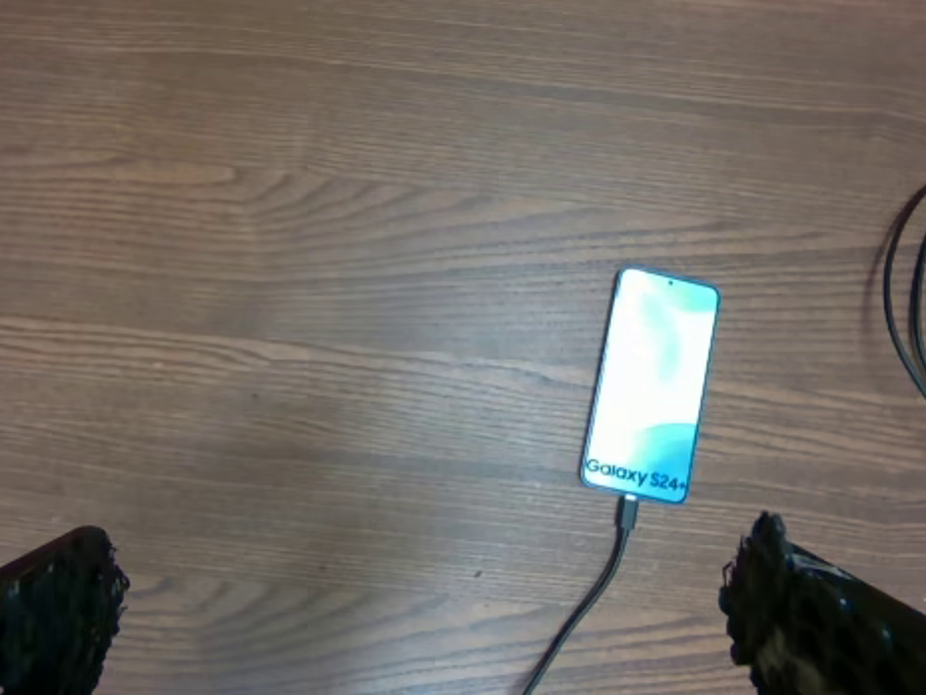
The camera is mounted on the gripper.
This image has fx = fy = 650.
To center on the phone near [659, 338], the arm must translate right.
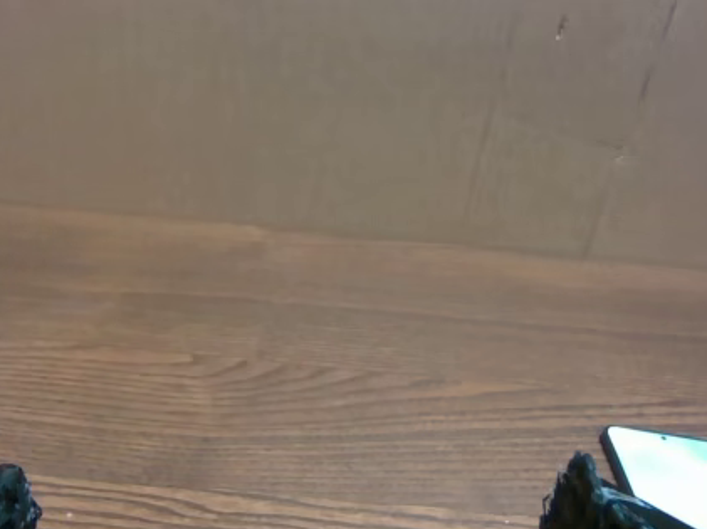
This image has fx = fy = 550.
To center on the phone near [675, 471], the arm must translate right.
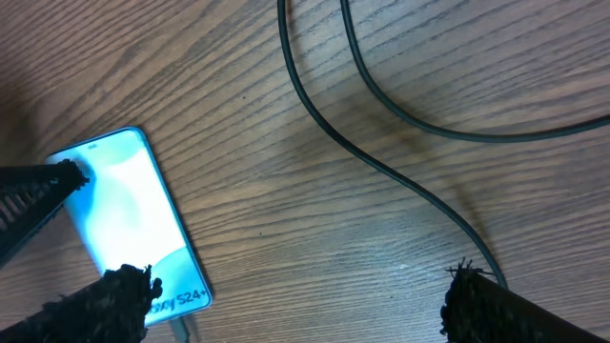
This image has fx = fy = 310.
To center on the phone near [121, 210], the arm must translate left.
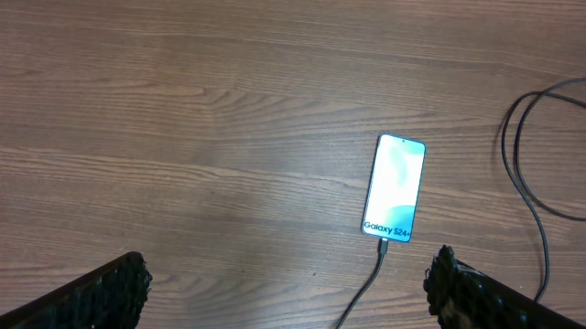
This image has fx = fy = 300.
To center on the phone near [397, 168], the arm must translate right.
